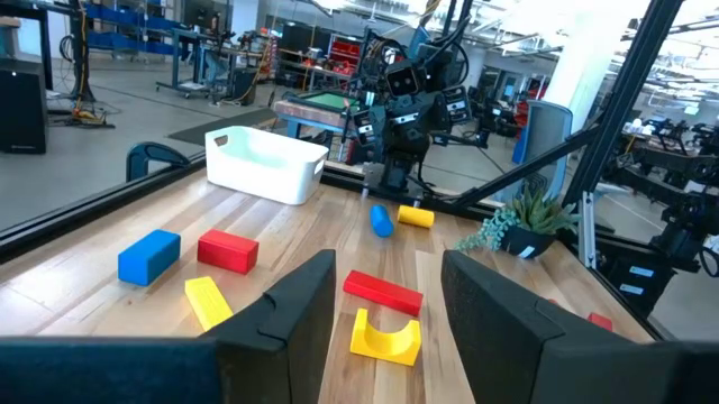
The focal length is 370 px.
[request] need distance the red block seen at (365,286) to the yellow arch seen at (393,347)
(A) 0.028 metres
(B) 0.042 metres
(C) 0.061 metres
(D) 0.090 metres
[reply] (D)
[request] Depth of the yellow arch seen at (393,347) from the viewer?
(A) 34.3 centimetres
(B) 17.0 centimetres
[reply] (A)
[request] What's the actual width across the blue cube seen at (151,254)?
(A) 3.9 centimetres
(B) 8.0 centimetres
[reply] (A)
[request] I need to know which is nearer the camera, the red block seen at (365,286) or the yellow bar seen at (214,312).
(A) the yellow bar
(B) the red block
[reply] (A)
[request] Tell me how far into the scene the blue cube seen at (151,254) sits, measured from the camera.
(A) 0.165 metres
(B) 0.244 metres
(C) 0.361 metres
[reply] (C)
